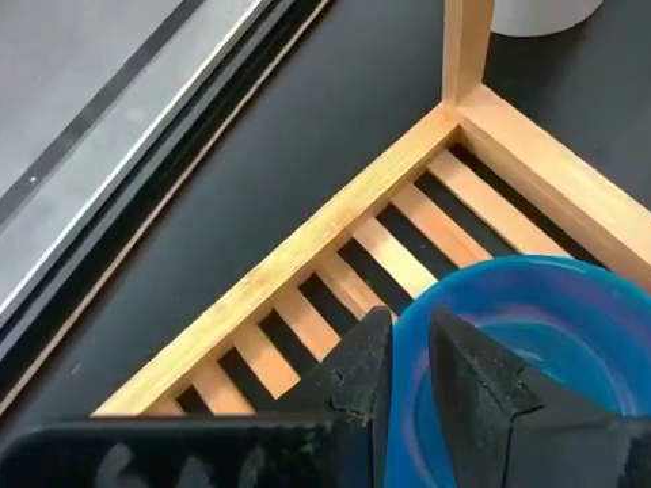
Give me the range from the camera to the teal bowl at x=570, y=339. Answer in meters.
0.16 m.
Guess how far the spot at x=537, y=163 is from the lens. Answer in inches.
8 in.
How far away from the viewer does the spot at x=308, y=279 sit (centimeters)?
23 cm.
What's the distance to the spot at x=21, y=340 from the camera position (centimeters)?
24 cm.
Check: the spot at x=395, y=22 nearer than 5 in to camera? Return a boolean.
False
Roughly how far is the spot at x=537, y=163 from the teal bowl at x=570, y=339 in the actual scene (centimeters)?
8 cm.
